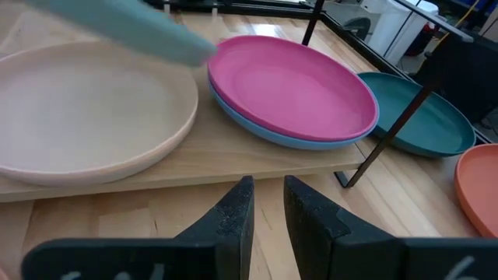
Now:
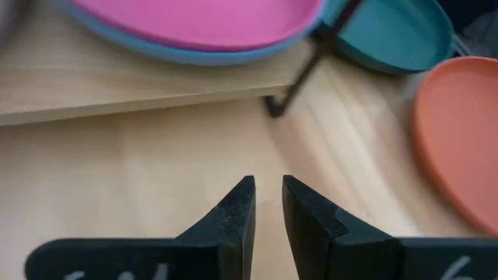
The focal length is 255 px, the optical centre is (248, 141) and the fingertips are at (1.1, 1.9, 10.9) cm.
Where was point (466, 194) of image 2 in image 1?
out of view
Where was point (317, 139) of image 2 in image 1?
[381, 205]
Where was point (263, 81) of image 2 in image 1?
[341, 161]
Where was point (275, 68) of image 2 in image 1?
[348, 154]
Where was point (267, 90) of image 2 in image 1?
[344, 167]
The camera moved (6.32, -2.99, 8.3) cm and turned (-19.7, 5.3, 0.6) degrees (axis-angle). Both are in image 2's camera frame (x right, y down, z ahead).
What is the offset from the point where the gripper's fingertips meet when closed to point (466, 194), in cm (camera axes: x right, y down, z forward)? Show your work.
Same point in image 1: out of view, so can't triangulate
Depth ≈ 22.7 cm
Right of the camera ≈ 19.8 cm
Down from the camera ≈ 4.8 cm
Offset = (right, down, depth) - fingertips = (19.8, 4.8, 22.7) - (1.1, 1.9, 10.9) = (18.7, 2.9, 11.8) cm
Would closing now pinch that exact spot? no
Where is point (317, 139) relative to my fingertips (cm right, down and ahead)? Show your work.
Same point in image 1: (381, 205)
Lens distortion: small
Corrected for the turn = (381, 205) rotated by (19.7, -5.3, -0.6) degrees = (350, 114)
Parallax in x = 350 - 317 = 33 px
Pixels from centre = 350 - 248 = 102 px
Depth = (focal length × move right - pixels from centre × move ahead) / parallax = (255 × 6.32 - 102 × 8.3) / 33 = (1611.6 - 846.6) / 33 = 765 / 33 = 23.2 cm
Right of the camera = (x - centre x) × depth / focal length = (317 - 248) × 23.2 / 255 = 6.3 cm
Down from the camera = (y - centre y) × depth / focal length = (139 - 141) × 23.2 / 255 = -0.2 cm
Offset = (right, down, depth) - fingertips = (6.3, -0.2, 23.2) - (1.1, 1.9, 10.9) = (5.2, -2.1, 12.3) cm
Would closing now pinch that exact spot? no
